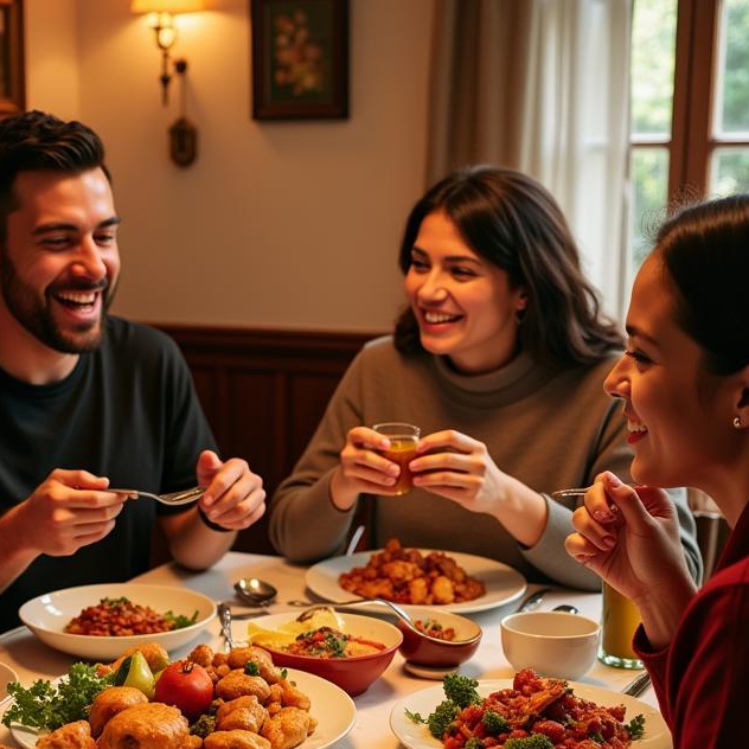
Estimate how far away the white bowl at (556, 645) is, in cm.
187.9
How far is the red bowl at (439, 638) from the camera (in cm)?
194.4
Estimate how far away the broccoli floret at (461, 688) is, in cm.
170.1
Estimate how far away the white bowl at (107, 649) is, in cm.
213.3
